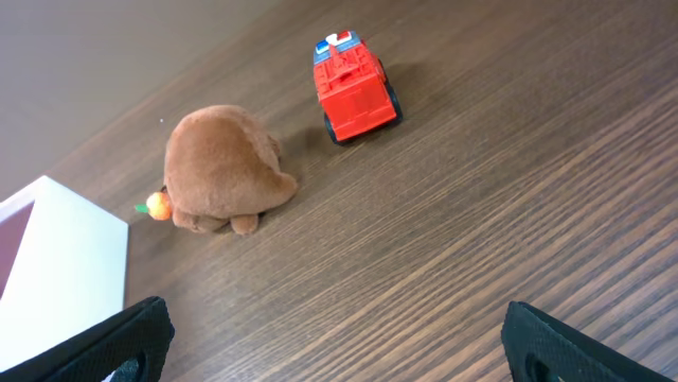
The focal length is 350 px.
Question: what sideways move puts the gripper in line with the brown plush? In cm, please.
Answer: left 8.2 cm

Question: Tell me the sideways distance I'd have to cover to line up with the red toy fire truck. In cm, please.
Answer: right 1.4 cm

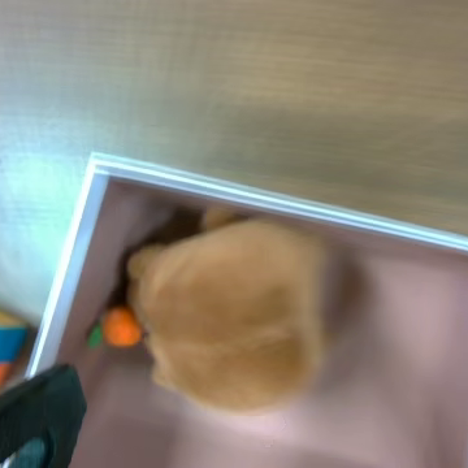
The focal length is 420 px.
Question: what sideways move puts the gripper in line with the container located at (443, 310)? In cm, please.
Answer: right 9.6 cm

Question: Tell me the sideways distance I'd have to cover to line up with the brown plush. In cm, please.
Answer: left 2.7 cm

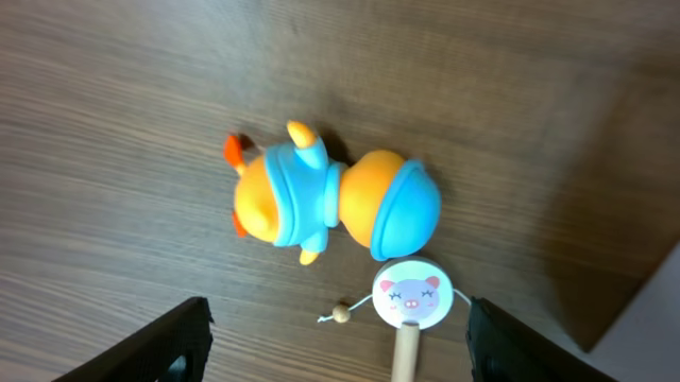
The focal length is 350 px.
Question: what sideways move puts the gripper in line with the blue-and-orange toy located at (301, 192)? In cm, please.
Answer: left 1.8 cm

